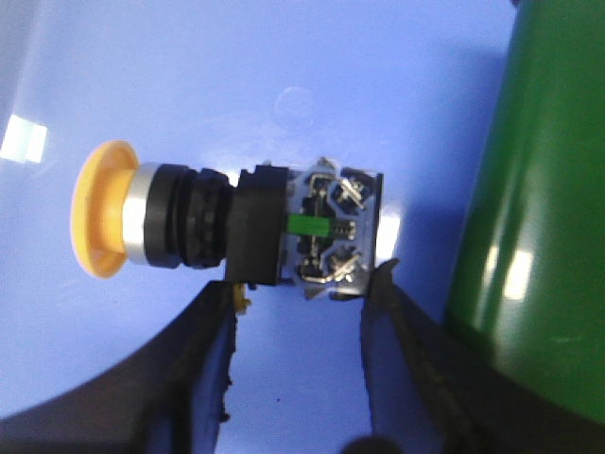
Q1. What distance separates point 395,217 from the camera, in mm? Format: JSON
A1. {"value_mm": 169}

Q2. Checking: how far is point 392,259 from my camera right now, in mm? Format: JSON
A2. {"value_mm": 160}

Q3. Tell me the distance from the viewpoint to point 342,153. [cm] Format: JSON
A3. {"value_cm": 17.2}

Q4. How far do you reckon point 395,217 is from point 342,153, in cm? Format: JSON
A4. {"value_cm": 3.0}

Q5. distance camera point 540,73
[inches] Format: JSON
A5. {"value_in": 4.2}

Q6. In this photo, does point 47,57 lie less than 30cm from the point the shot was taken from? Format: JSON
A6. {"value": true}

